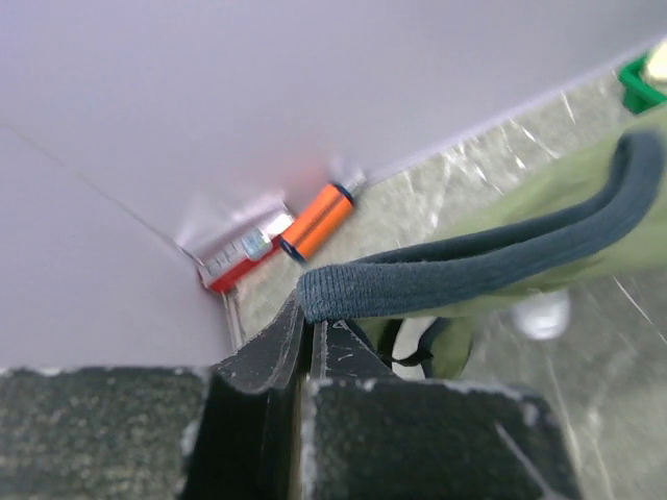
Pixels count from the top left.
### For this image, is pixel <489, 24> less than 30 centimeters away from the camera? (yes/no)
no

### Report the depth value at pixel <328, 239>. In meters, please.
0.683

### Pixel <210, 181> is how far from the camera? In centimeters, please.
60.4

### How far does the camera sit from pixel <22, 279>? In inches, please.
14.3

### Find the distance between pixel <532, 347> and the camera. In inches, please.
19.8

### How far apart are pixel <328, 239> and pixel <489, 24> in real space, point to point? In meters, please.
0.381

